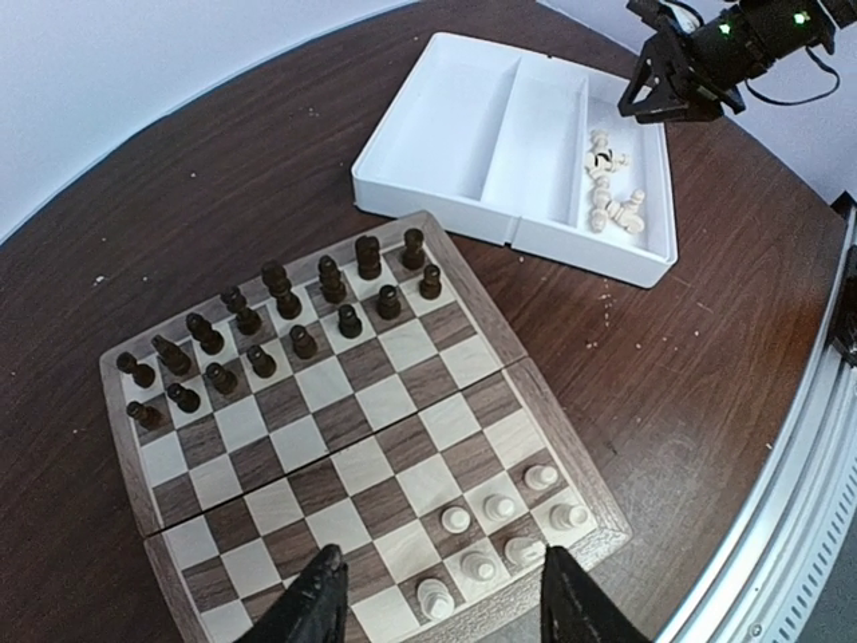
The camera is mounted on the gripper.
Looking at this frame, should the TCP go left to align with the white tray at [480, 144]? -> No.
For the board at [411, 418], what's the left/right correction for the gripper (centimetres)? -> 2.1 centimetres to the left.
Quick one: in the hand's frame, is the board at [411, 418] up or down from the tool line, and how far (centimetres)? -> 7.6 centimetres down.
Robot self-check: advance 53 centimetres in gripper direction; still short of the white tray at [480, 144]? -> No.
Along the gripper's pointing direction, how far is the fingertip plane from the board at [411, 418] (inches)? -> 6.6 inches.
